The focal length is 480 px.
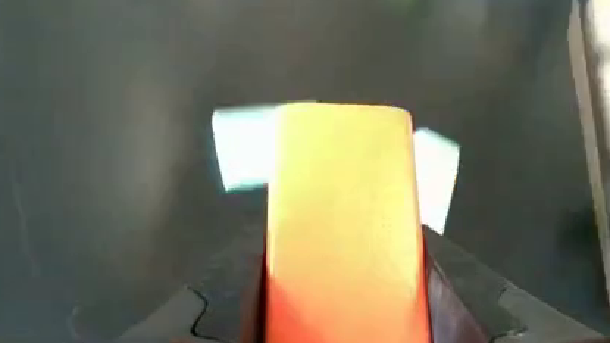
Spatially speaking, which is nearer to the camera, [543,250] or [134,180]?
[134,180]

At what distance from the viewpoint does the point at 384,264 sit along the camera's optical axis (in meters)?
0.08

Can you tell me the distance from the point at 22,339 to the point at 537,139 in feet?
1.15

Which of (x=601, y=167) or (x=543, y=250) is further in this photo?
(x=601, y=167)

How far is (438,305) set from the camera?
0.08 m

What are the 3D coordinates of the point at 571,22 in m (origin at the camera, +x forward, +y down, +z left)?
(0.419, -0.129, -0.232)

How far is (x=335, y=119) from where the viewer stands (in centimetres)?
9.3

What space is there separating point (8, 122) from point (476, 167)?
28.5 cm

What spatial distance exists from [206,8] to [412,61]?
0.15 meters

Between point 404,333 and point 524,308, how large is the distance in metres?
0.02

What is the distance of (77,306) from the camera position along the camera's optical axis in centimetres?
21.9

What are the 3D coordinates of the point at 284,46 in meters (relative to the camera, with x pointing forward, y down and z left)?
(0.303, -0.080, 0.013)

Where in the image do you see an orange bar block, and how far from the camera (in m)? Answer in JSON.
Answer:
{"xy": [347, 253], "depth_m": 0.083}

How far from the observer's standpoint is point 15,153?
0.23 m

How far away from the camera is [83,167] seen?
23.8cm

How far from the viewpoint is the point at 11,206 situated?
0.723ft

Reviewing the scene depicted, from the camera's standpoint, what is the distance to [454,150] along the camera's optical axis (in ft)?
1.07

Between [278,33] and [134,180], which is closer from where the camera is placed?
[134,180]
